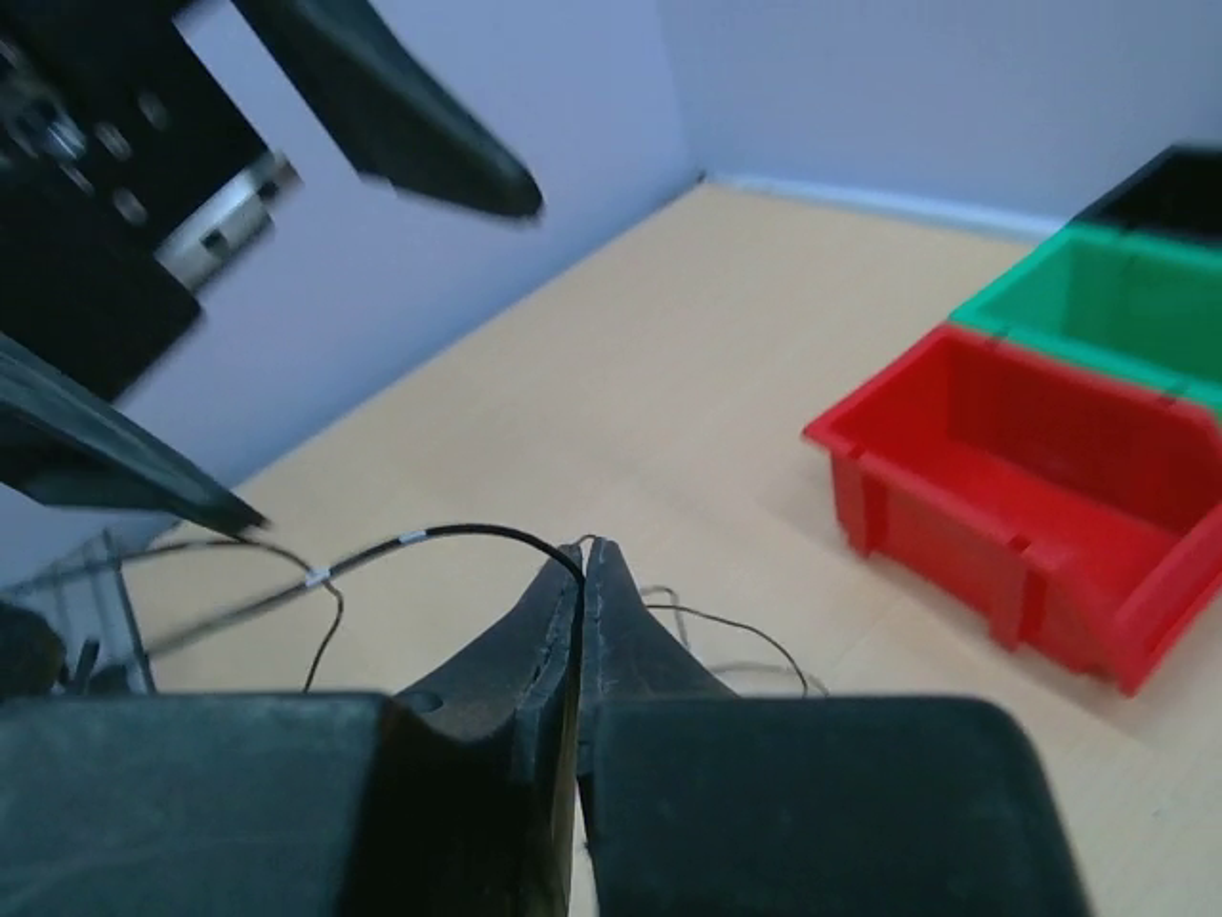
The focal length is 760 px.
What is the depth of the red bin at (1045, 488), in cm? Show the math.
True size ≈ 13.0 cm
Opposite edges: (975, 609), (1066, 367)
Apparent size = √((1066 - 975)² + (609 - 367)²) = 259 px
Distance = focal length × true size / apparent size = 760 × 13.0 / 259 = 38.1 cm
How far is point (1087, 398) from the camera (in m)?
0.37
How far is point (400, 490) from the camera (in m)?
0.60
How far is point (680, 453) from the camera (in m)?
0.53
